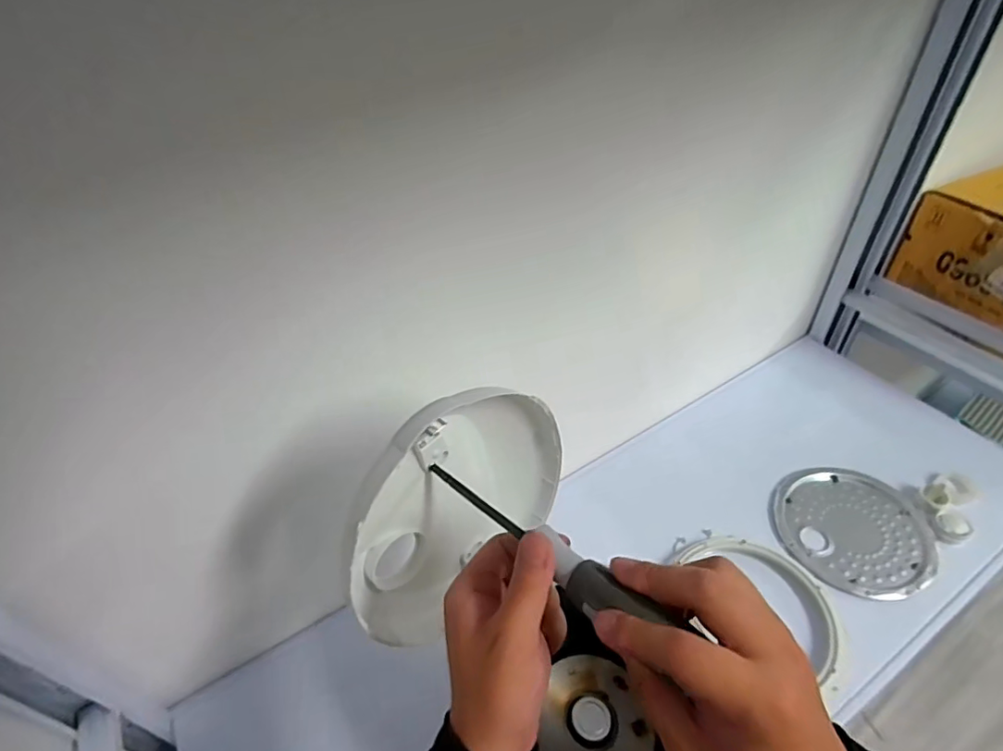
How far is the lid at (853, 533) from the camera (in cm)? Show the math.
Edges: (773, 490), (934, 577)
True span ~ 23.9 cm
Span in the image = sqrt((934 - 773)**2 + (577 - 490)**2) = 183 px
Focal length ~ 540 px
Depth = focal length * true span / span in the image = 540 * 23.9 / 183 = 70.5 cm
